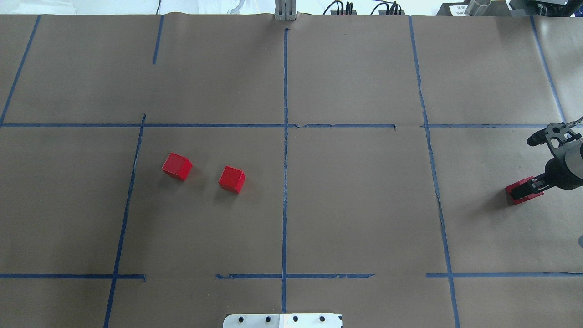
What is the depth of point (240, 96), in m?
0.931
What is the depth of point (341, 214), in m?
0.809
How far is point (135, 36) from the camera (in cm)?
100.3
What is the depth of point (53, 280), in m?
0.746
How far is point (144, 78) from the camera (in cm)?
94.4
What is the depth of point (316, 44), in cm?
99.4
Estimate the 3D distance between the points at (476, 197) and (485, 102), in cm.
30.3
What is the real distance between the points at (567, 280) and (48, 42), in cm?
157.7
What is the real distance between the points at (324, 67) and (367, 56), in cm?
14.0
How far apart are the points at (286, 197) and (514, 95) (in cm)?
73.4
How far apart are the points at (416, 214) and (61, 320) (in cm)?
87.0
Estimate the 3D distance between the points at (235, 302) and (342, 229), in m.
0.306
